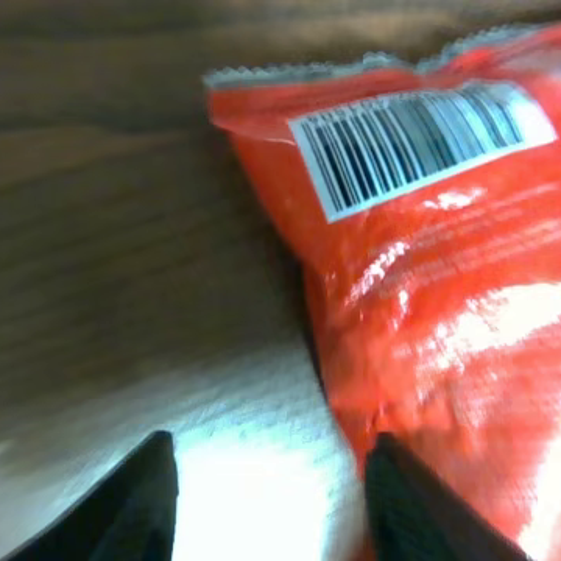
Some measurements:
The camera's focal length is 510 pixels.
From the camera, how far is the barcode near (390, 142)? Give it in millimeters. 85
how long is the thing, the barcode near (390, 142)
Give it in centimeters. 4.2
